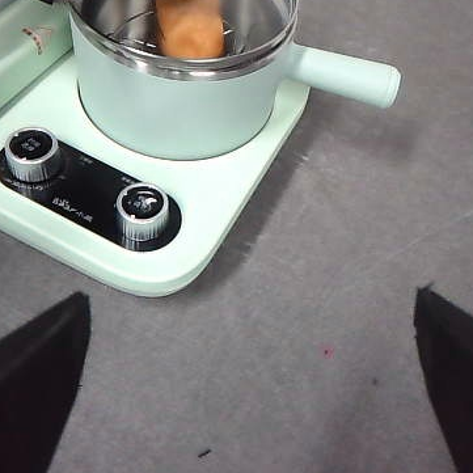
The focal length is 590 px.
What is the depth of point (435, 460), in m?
0.38
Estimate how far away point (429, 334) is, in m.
0.11
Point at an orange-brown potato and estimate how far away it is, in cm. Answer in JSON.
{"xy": [189, 13], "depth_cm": 40.0}
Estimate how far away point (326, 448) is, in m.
0.37
